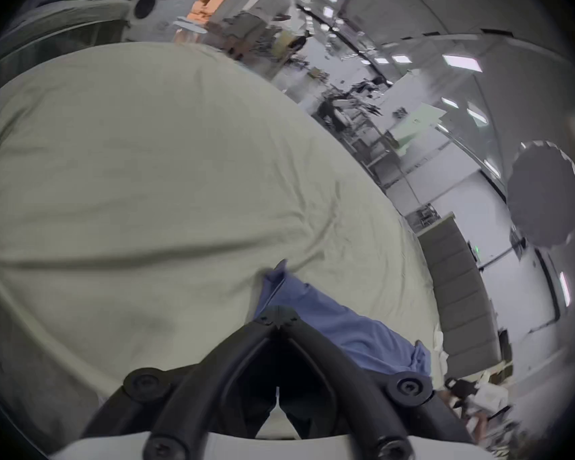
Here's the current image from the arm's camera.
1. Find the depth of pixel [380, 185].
3.57 metres
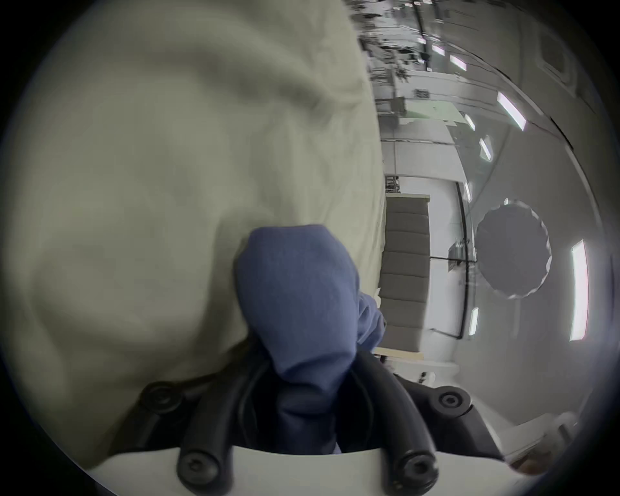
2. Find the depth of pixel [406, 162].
2.60 metres
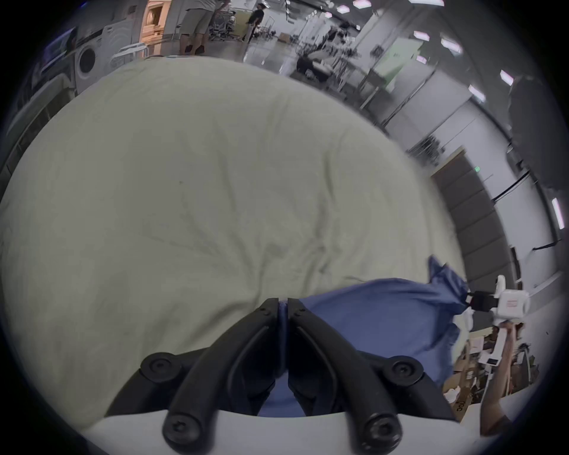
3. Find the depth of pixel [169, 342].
0.11 metres
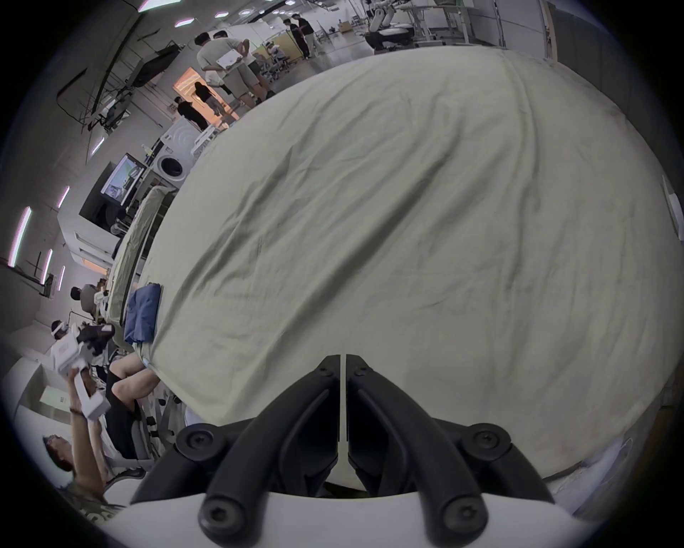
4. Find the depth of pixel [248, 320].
0.23 metres
